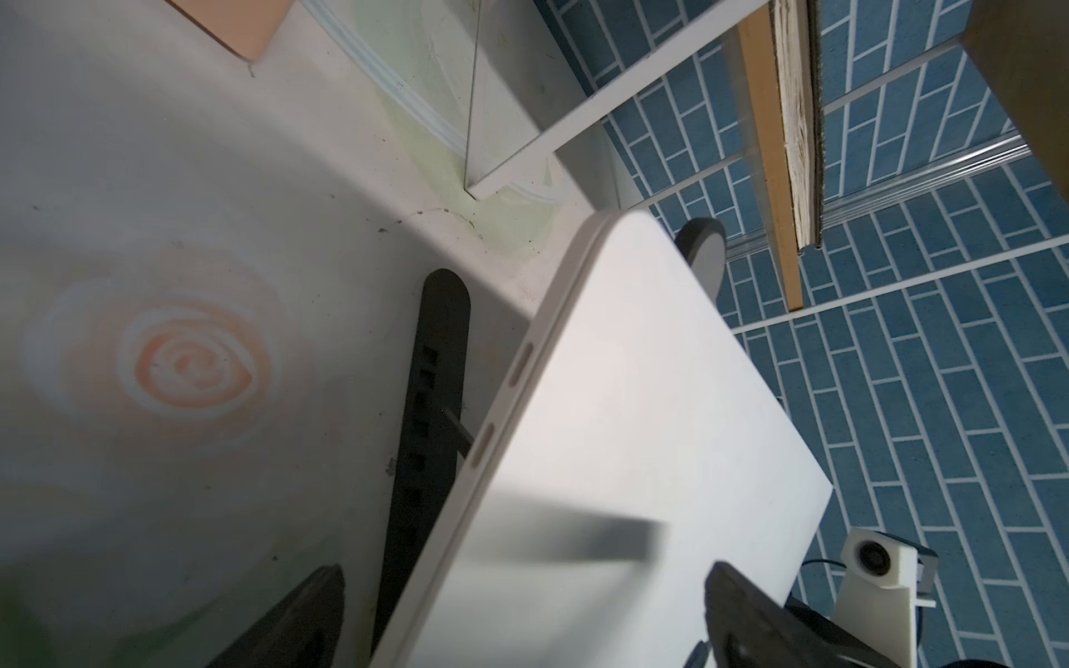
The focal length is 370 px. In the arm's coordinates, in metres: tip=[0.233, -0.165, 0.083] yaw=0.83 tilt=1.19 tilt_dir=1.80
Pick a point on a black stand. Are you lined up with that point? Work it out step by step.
Black stand: at (431, 375)
Where the gripper would land, going straight down: (367, 549)
Offset right in the picture ~ 0.016 m
Offset up in the picture ~ 0.063 m
Picture right, in the arm's axes = (cos(yaw), sin(yaw)) = (cos(0.83), sin(0.83)) = (0.675, 0.738)
Picture up, in the arm's axes = (-sin(yaw), cos(yaw)) = (-0.738, 0.675)
Move = offset right * picture right + offset up * picture up = 0.016 * (0.675, 0.738) + 0.063 * (-0.738, 0.675) = (-0.036, 0.054) m
Goal = tip + move = (0.233, -0.165) + (-0.036, 0.054) = (0.197, -0.111) m
Distance to move = sqrt((-0.036)**2 + 0.054**2) = 0.065 m
Lined up (within 0.02 m)? 0.065 >= 0.02, so no
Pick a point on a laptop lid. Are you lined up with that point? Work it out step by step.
Laptop lid: at (636, 433)
Where the gripper would land, going straight down: (367, 549)
Offset right in the picture ~ -0.002 m
Offset up in the picture ~ 0.026 m
Picture right, in the arm's axes = (cos(yaw), sin(yaw)) = (cos(0.83), sin(0.83)) = (0.675, 0.738)
Picture up, in the arm's axes = (-sin(yaw), cos(yaw)) = (-0.738, 0.675)
Move = offset right * picture right + offset up * picture up = -0.002 * (0.675, 0.738) + 0.026 * (-0.738, 0.675) = (-0.021, 0.016) m
Goal = tip + move = (0.233, -0.165) + (-0.021, 0.016) = (0.212, -0.149) m
Distance to move = sqrt((-0.021)**2 + 0.016**2) = 0.026 m
Lined up (within 0.02 m)? 0.026 >= 0.02, so no
